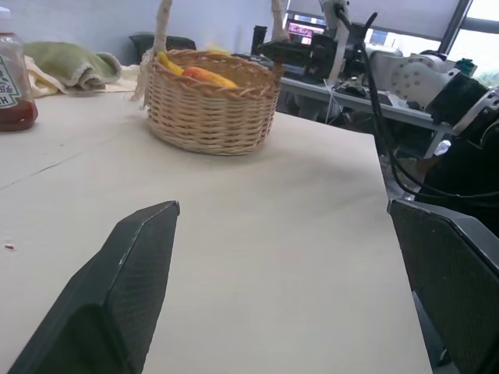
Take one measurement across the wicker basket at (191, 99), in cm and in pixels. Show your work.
True span ≈ 18.4 cm
Endpoints: (146, 94), (275, 111)
Apparent span = √((275 − 146)² + (111 − 94)²) = 130 px
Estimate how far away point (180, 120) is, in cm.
40.0
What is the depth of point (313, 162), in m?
0.477
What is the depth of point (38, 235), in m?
0.241
